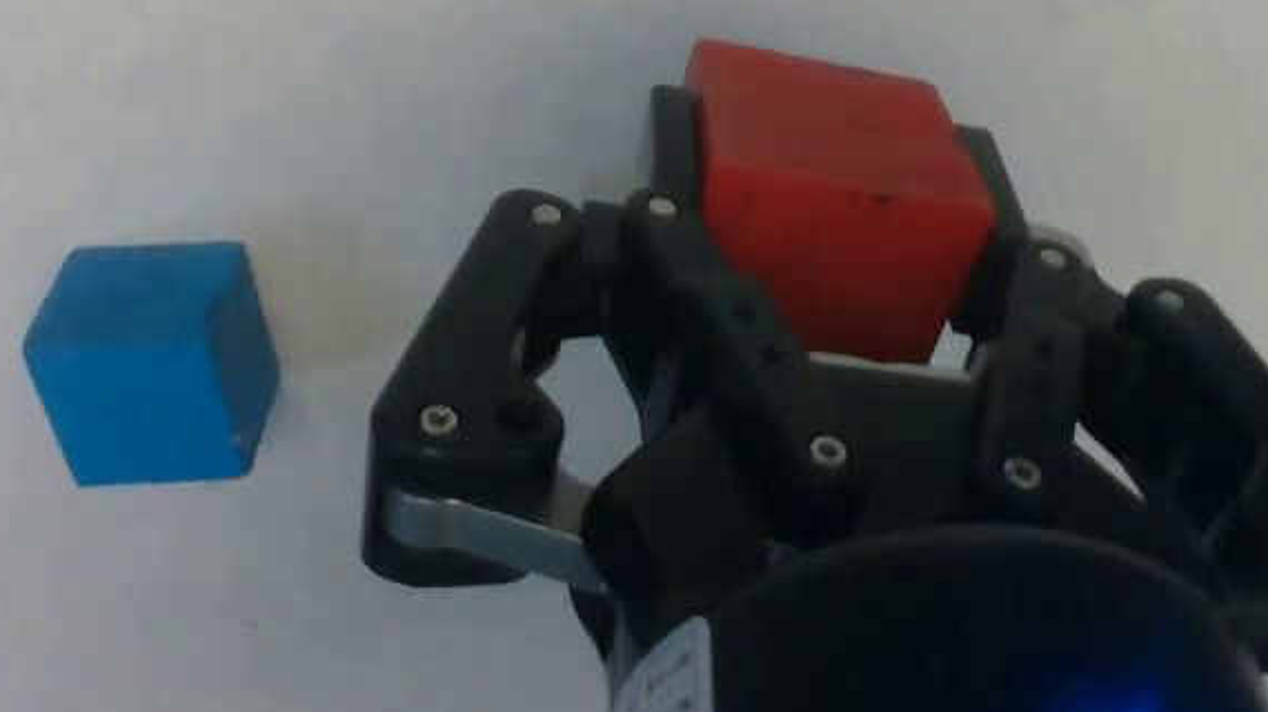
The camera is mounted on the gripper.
<question>Before I pick it up, is the blue cube at (156,361) wider than 10 centimeters? (yes/no)</question>
<answer>no</answer>
